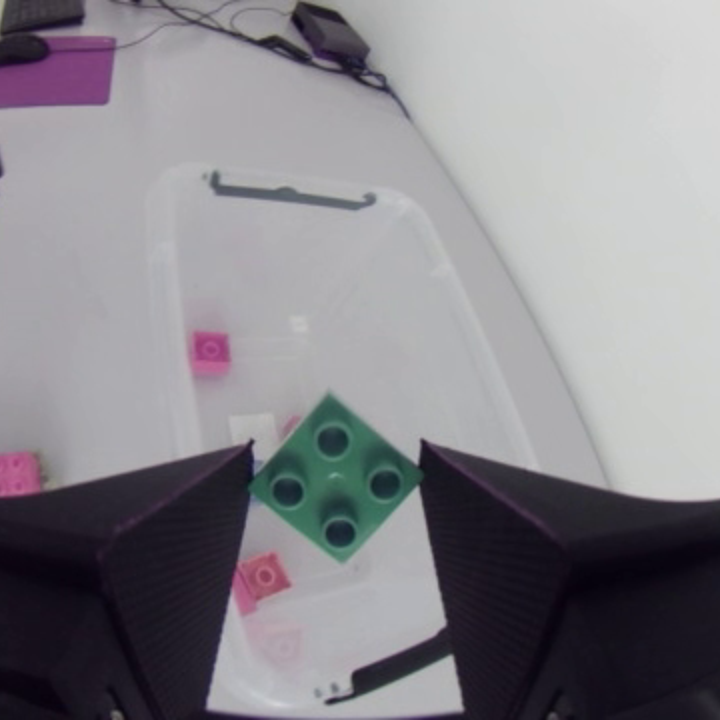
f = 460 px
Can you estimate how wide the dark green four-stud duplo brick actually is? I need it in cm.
Something like 3.5 cm.
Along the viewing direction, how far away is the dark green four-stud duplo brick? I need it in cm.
Looks like 12.1 cm.
